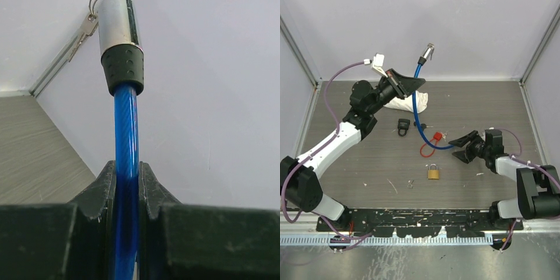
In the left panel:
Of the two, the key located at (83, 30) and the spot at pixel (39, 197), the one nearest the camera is the spot at pixel (39, 197).
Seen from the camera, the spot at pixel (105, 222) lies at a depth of 7.3 cm.
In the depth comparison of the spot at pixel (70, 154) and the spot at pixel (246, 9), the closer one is the spot at pixel (246, 9).
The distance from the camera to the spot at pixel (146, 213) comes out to 6.8 cm.
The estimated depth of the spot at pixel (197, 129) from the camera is 71.7 cm.
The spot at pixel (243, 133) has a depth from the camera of 68.4 cm.
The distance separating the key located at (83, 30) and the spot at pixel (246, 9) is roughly 47.2 cm.
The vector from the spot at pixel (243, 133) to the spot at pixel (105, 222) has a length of 69.0 cm.
